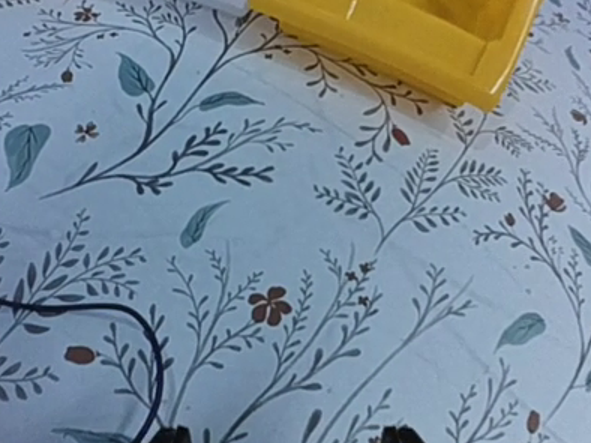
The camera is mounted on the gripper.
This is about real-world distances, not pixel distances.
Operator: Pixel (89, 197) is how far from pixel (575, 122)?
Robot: about 25.3 cm
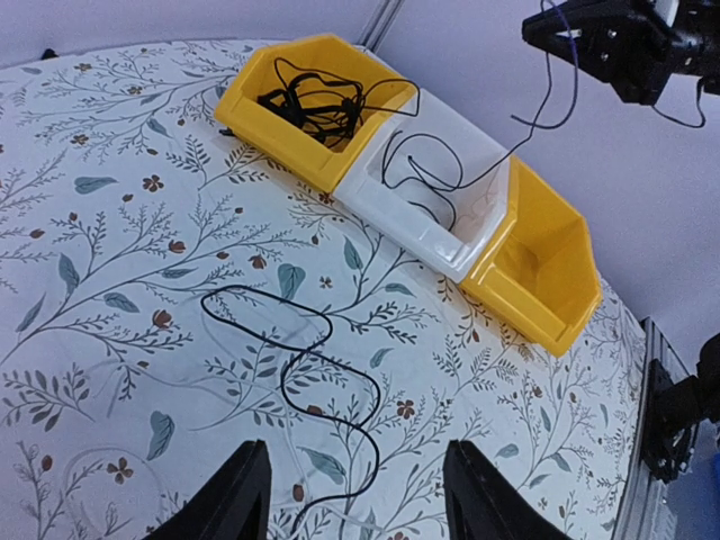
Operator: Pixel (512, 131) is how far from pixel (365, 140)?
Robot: about 41.7 cm
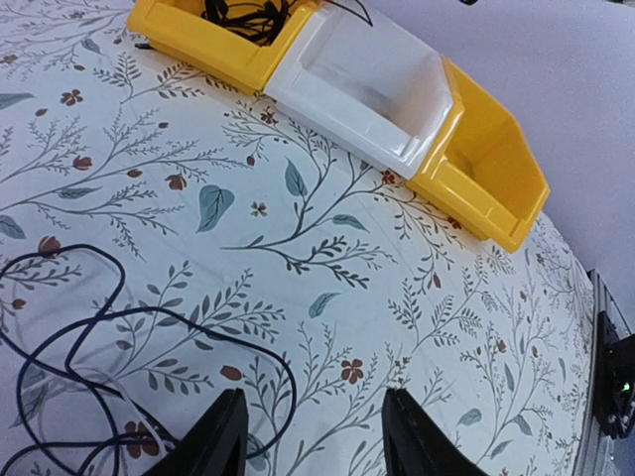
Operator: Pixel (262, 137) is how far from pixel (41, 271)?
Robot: about 16.3 cm
